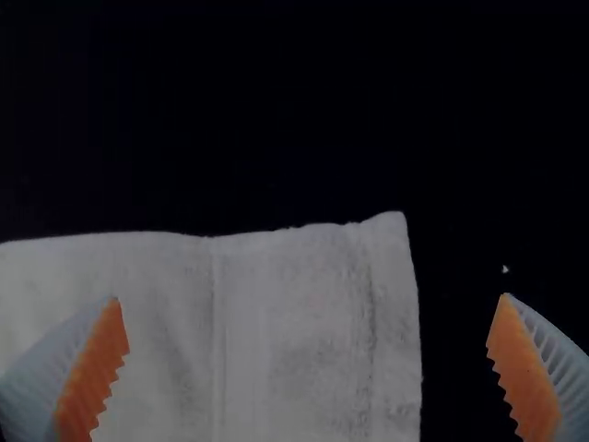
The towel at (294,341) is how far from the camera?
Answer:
Close to 19.8 centimeters.
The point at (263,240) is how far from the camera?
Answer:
Close to 21.4 centimeters.
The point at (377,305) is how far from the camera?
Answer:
Close to 18.9 centimeters.
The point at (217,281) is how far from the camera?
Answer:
Close to 21.6 centimeters.
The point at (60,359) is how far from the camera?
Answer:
Close to 9.5 centimeters.
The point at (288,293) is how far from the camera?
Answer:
Close to 20.4 centimeters.
